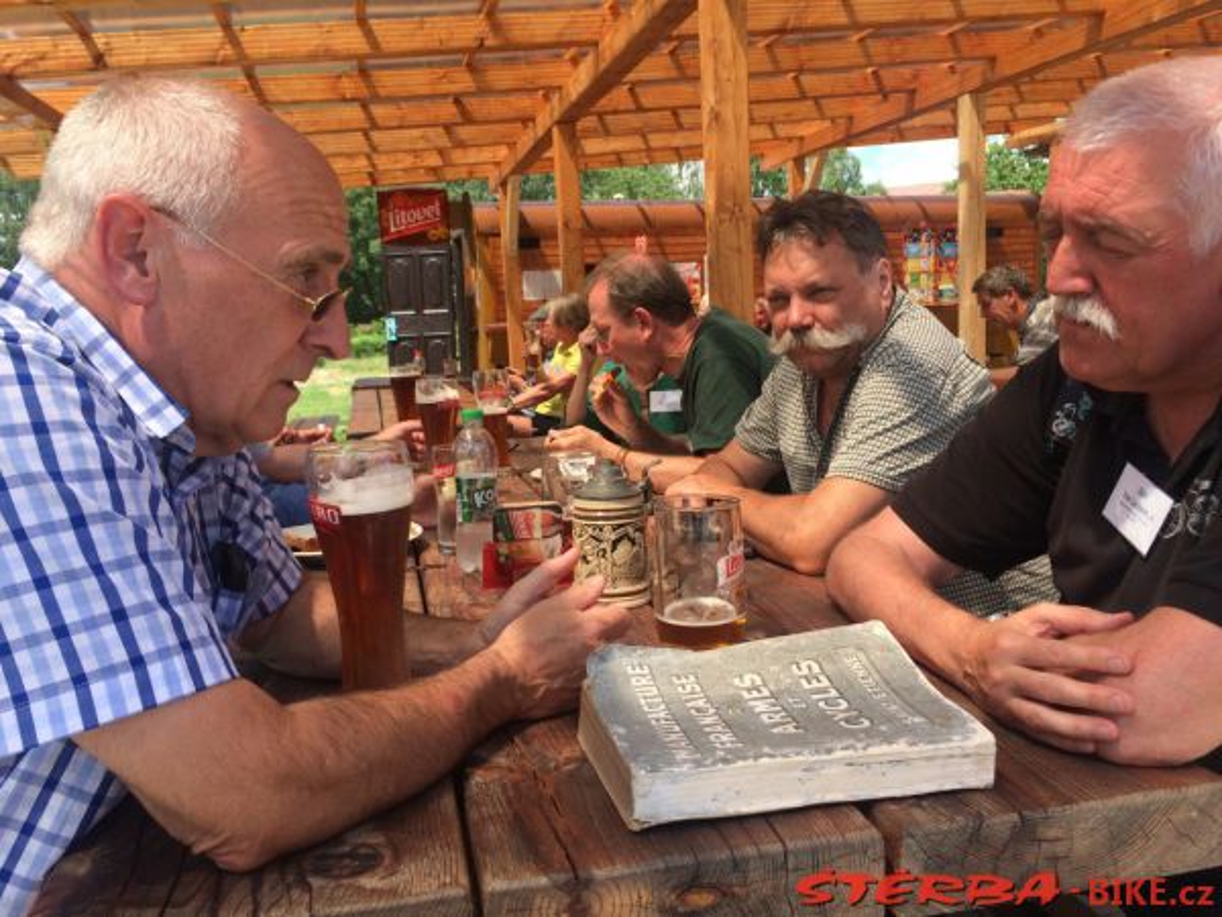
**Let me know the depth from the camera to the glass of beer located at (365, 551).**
1.259 m.

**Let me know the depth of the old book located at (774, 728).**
1.127 m.

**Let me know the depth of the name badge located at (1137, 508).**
1.389 m.

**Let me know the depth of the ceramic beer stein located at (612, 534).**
1.494 m.

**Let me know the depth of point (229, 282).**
1.203 m.

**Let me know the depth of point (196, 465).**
1.286 m.

